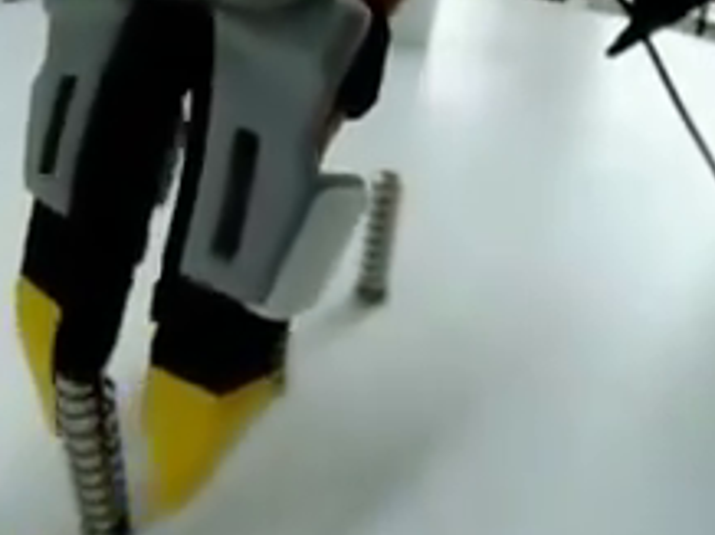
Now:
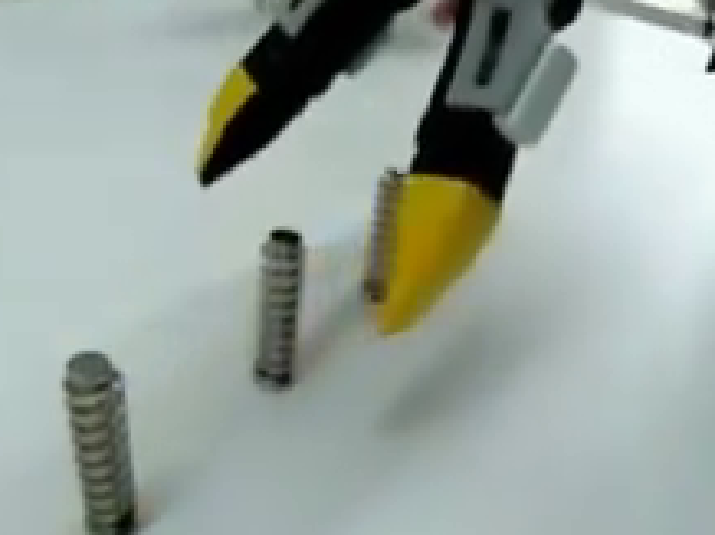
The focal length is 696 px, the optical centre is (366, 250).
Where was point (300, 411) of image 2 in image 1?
[294, 417]
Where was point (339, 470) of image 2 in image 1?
[333, 475]
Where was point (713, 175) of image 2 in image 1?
[705, 173]
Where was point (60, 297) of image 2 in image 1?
hidden
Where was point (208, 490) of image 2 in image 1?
[202, 497]
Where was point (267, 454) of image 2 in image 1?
[261, 460]
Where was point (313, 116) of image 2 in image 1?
hidden
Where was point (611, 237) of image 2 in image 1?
[603, 237]
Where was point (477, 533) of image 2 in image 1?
out of view
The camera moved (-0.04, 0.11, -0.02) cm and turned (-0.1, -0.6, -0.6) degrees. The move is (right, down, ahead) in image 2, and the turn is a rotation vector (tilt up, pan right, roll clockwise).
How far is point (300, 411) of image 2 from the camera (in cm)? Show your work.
Match in image 1: (294, 417)
Lens distortion: small
With the camera's turn undone = (294, 417) rotated by (0.1, 0.6, 0.6) degrees = (300, 415)
Shift in y = 415 - 411 = 4 px, too small to triangulate
Depth by eye: about 23.9 cm
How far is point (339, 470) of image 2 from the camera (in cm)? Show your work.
Match in image 1: (333, 475)
Lens distortion: too large to triangulate
Depth by eye: about 21.4 cm
